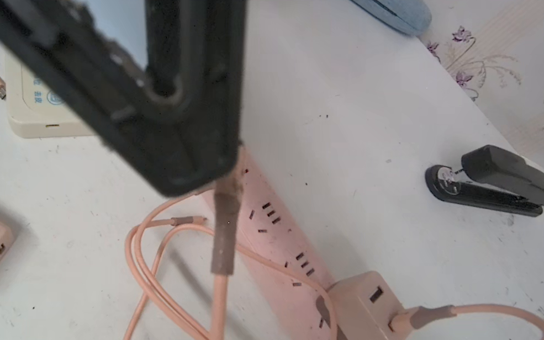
The spot at pixel (272, 320) to the spot at pixel (507, 208), how far? Report lengths in cm. Round it. Answer: 31 centimetres.
The spot at pixel (54, 272) to the spot at pixel (426, 259), how far? Report lengths in cm. Round it. Answer: 32 centimetres.
The spot at pixel (189, 255) to the spot at pixel (487, 187), how far? Report lengths in cm. Round it. Answer: 34 centimetres.
